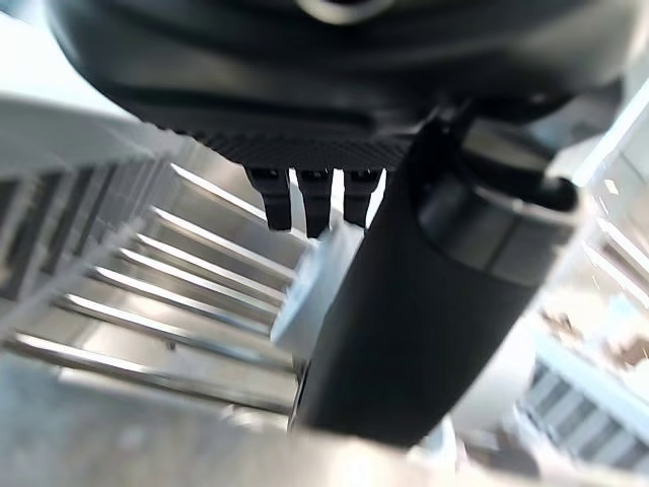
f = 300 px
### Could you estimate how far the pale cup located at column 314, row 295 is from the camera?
14.5 cm

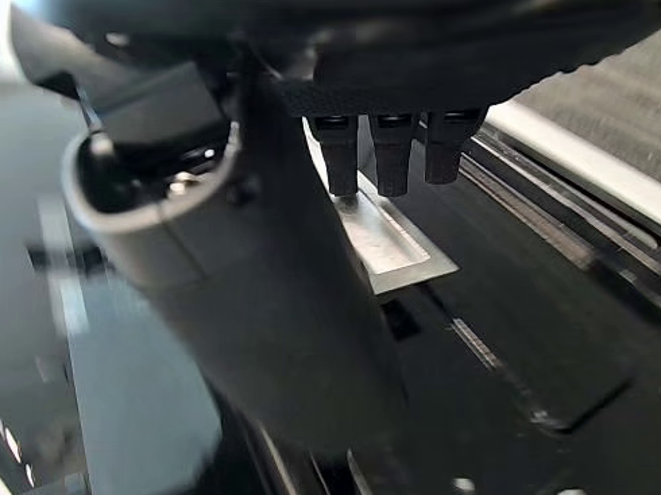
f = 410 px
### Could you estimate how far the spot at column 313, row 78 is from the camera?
5.9 cm

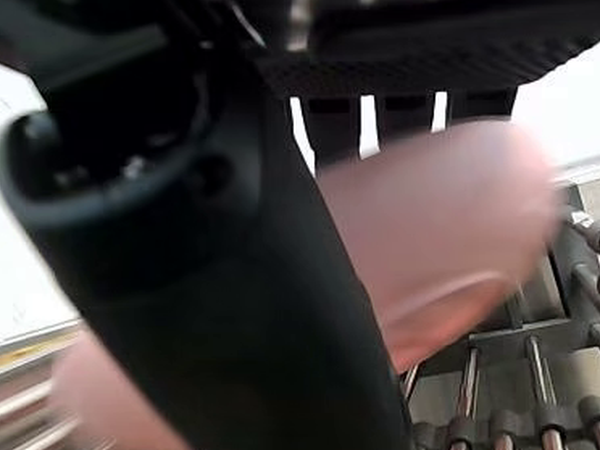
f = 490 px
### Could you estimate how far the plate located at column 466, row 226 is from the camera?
11.1 cm

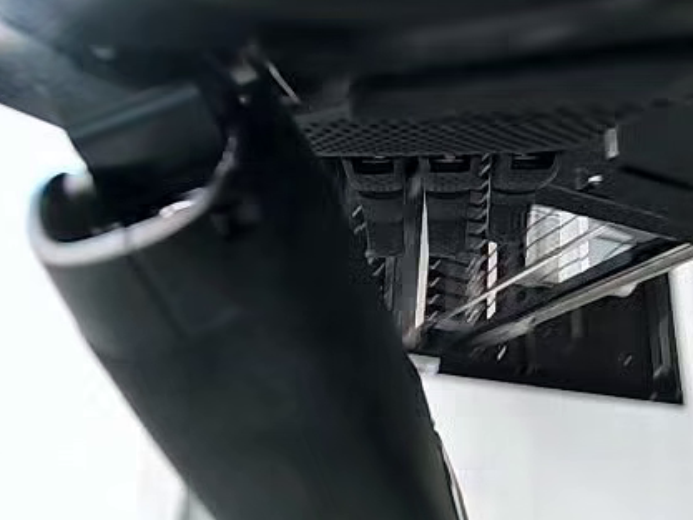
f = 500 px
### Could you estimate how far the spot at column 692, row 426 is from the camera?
51.2 cm

